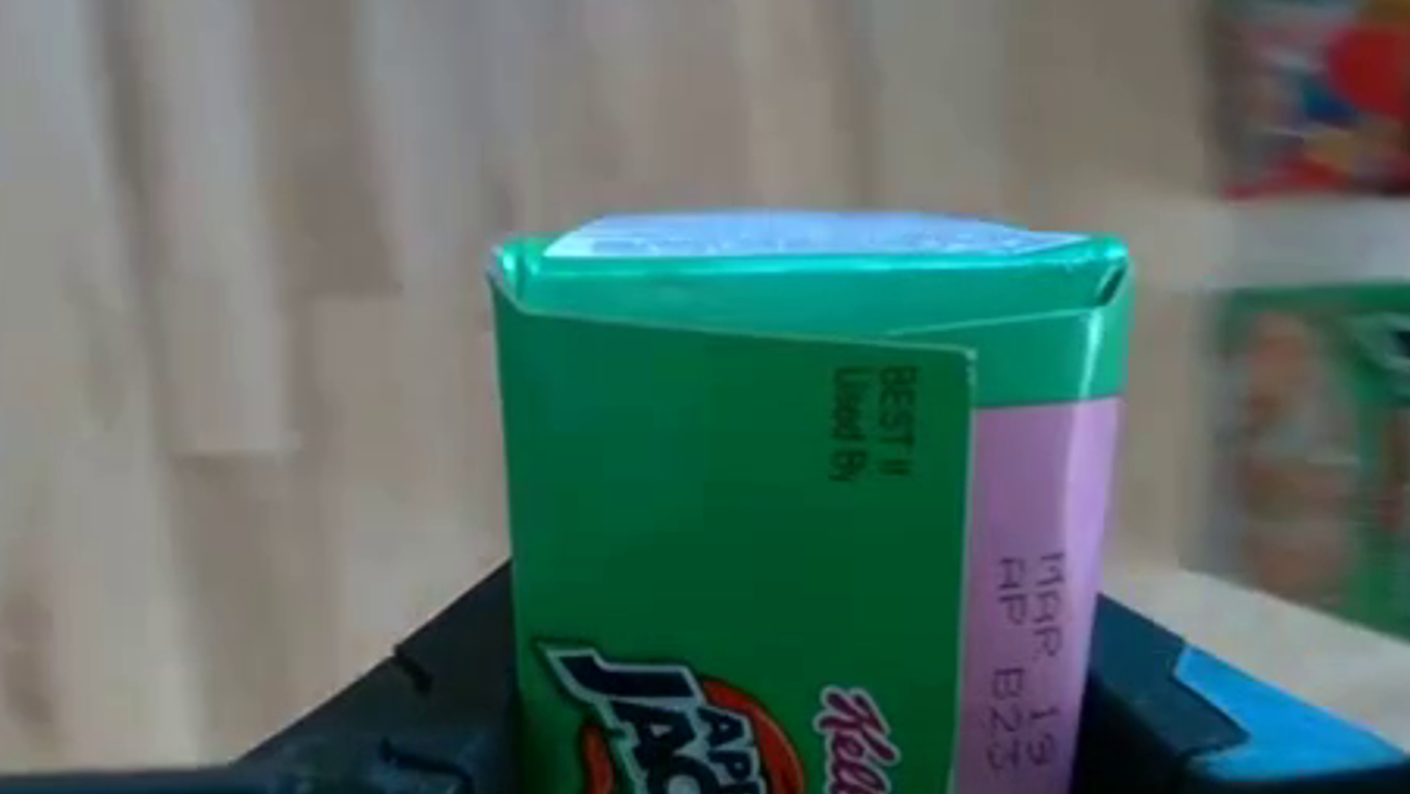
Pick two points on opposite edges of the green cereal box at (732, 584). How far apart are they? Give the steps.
Physical span ≈ 3.8 cm
Opposite edges: (514, 584), (1095, 584)
Span in the image = 1095 - 514 = 581 px
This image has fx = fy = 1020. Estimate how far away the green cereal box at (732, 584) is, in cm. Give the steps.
Depth = focal length · physical span / span in the image = 1020 · 3.8 / 581 = 6.7 cm
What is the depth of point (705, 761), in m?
0.067
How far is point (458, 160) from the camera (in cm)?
36.1
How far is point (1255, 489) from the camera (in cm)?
24.5
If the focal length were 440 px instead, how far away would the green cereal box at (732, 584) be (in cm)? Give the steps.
Depth = focal length · physical span / span in the image = 440 · 3.8 / 581 = 2.9 cm
